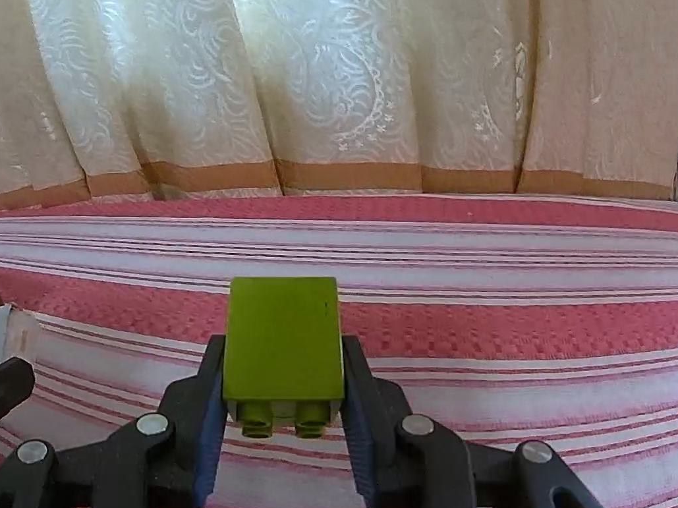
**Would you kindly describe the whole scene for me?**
A black gripper is holding a green toy building brick above a cloth with red, pink and white stripes. Behind it hangs a pale, patterned curtain with a tan band along its lower part.

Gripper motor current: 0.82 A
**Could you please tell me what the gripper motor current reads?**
0.82 A

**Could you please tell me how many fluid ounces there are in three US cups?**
There are 24 US fluid ounces in three US cups.

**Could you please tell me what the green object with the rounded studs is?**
A toy building brick

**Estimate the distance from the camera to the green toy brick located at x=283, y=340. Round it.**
Roughly 4 in.

